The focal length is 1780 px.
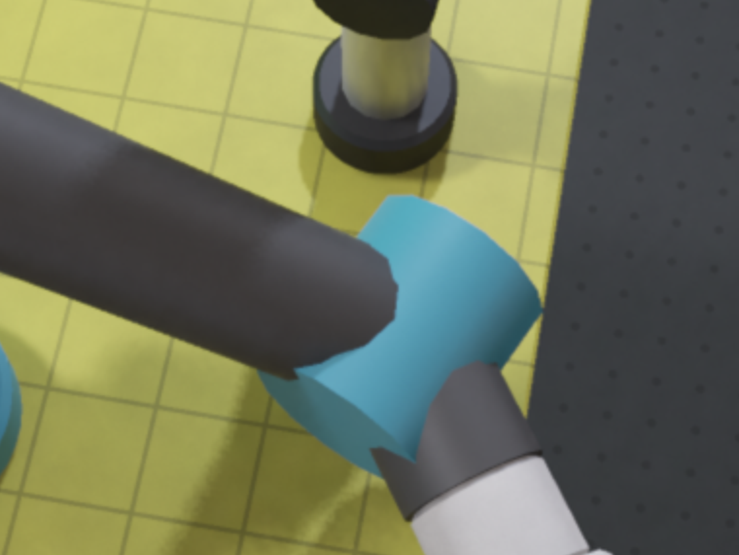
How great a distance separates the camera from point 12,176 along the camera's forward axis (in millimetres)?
637

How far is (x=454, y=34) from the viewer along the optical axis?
3.141ft

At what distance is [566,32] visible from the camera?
0.958 m

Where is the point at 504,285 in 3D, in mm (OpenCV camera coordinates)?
(56, 3, 739)

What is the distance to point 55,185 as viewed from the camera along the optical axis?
645mm

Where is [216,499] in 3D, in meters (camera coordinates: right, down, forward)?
(-0.074, 0.107, 0.858)

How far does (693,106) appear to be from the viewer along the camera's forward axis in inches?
70.63

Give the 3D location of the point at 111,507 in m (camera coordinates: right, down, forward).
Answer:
(-0.124, 0.110, 0.856)

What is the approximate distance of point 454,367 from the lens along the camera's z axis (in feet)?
2.390

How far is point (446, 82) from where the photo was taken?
2.974ft

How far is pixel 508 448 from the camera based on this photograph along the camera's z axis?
72.3 centimetres

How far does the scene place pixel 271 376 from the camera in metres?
0.752
